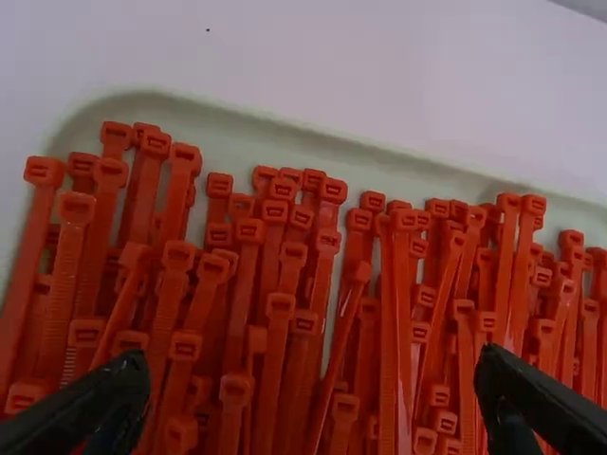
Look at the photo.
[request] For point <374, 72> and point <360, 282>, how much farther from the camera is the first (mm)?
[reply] 34 millimeters
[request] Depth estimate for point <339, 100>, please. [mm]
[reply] 162 millimeters
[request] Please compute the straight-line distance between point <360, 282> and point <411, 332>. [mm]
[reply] 27 millimeters
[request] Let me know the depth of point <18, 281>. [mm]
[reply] 105 millimeters
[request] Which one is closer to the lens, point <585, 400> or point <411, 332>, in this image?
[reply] Point <585, 400>
